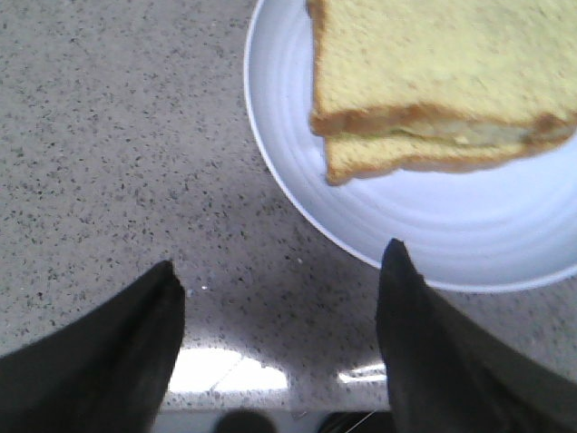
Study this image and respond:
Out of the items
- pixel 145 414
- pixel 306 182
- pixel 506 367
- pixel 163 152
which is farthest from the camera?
pixel 163 152

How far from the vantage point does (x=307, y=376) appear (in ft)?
0.777

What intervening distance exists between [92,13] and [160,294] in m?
0.260

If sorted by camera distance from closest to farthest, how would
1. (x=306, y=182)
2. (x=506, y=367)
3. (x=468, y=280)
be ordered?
(x=506, y=367) → (x=468, y=280) → (x=306, y=182)

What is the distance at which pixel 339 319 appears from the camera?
0.242 m

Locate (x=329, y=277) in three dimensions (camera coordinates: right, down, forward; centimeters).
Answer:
(2.3, 3.3, 24.6)

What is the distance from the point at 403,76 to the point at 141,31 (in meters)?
0.179

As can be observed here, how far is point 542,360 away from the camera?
0.763 ft

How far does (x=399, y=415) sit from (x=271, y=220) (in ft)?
0.529

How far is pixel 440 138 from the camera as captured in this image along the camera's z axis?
0.232m

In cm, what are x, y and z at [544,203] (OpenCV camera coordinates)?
(13.9, -0.7, 24.3)

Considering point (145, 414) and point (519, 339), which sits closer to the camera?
point (145, 414)

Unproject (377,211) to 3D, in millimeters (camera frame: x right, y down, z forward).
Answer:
(50, -3, 247)

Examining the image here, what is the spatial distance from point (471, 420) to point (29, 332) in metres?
0.247

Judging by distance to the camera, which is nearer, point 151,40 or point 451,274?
point 451,274

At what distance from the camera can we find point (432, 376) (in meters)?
0.089

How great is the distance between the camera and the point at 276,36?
0.257m

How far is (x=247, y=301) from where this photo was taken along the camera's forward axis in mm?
246

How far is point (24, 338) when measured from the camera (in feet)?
0.818

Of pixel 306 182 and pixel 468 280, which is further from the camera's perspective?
pixel 306 182

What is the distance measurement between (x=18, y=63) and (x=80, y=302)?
0.524 feet

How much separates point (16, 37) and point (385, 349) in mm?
306

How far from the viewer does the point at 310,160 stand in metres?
0.251
